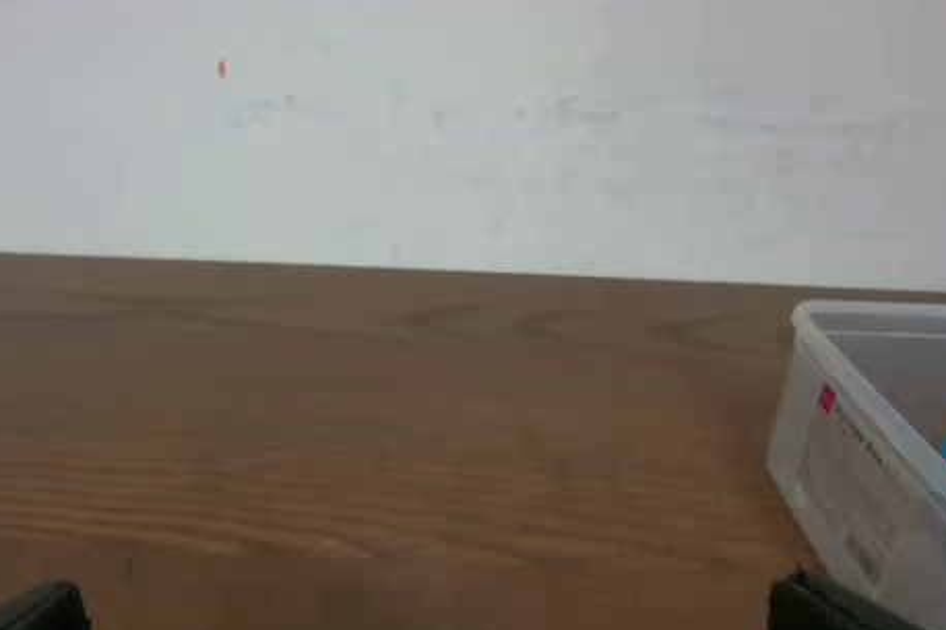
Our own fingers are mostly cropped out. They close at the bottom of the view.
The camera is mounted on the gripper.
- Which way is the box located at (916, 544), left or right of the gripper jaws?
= right
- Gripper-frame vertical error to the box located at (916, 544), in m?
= down 0.098
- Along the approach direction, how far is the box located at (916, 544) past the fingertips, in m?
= 0.126
